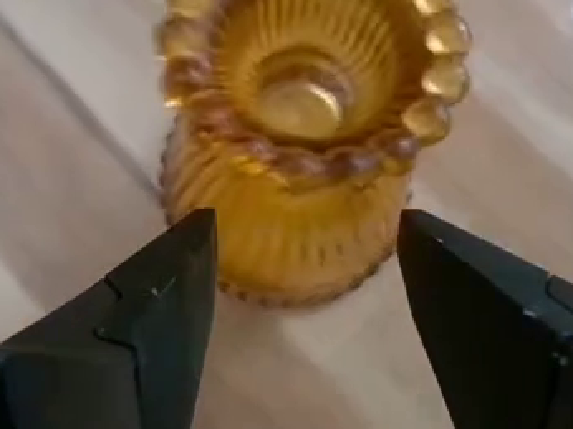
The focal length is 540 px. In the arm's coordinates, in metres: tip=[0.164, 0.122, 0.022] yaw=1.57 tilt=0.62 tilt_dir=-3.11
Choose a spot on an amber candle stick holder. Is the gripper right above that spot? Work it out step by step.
Amber candle stick holder: at (313, 37)
Spot straight below the gripper: (315, 235)
Gap right in the image ≈ -0.002 m
Gap up in the image ≈ 0.034 m
Image right, in the arm's axes = (cos(yaw), sin(yaw)) = (cos(1.57), sin(1.57)) = (0.001, 1.000)
Image up, in the arm's axes = (-sin(yaw), cos(yaw)) = (-1.000, 0.001)
Move = gap right * image right + gap up * image up = -0.002 * (0.001, 1.000) + 0.034 * (-1.000, 0.001) = (-0.034, -0.002) m
New position = tip + move = (0.164, 0.122) + (-0.034, -0.002) = (0.130, 0.120) m
Distance to move = sqrt((-0.034)^2 + (-0.002)^2) = 0.034 m
Lined up (within 0.02 m)? 0.034 >= 0.02, so no
